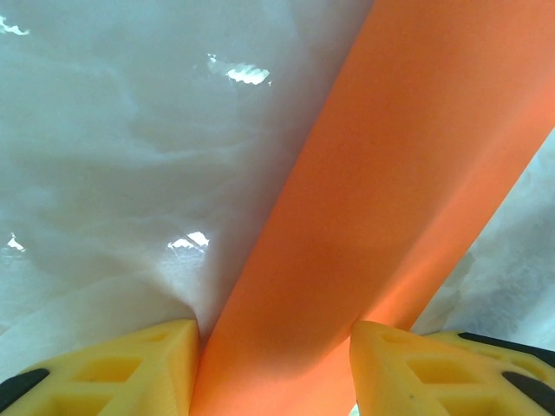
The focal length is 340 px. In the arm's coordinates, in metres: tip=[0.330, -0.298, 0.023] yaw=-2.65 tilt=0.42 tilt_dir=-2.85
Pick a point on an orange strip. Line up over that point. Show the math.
Orange strip: pixel (373, 173)
Where the gripper would land: (274, 335)
Error right in the picture ~ 0.023 m
Error up in the picture ~ 0.045 m
Picture right, in the arm's axes = (cos(yaw), sin(yaw)) = (cos(-2.65), sin(-2.65)) = (-0.882, -0.472)
Picture up, in the arm's axes = (-sin(yaw), cos(yaw)) = (0.472, -0.882)
Move = error right * picture right + error up * picture up = 0.023 * (-0.882, -0.472) + 0.045 * (0.472, -0.882) = (0.001, -0.051) m
New position = tip + move = (0.330, -0.298) + (0.001, -0.051) = (0.331, -0.349) m
Length of the move = sqrt(0.001**2 + (-0.051)**2) = 0.051 m
Already lined up (within 0.02 m)? 0.051 >= 0.02, so no
